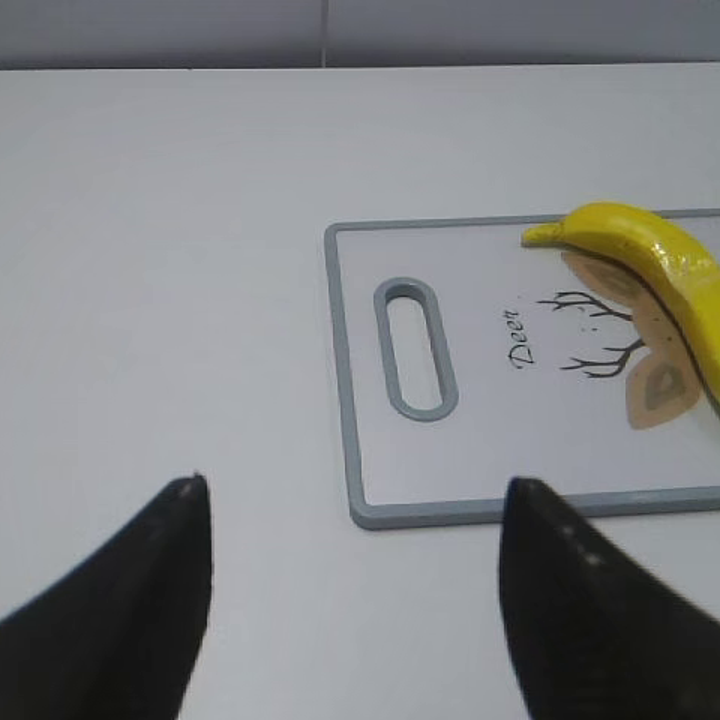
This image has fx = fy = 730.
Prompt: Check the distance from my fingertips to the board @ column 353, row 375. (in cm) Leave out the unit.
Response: 31.4

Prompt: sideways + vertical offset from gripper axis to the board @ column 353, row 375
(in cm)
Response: right by 0.3 / down by 10.0

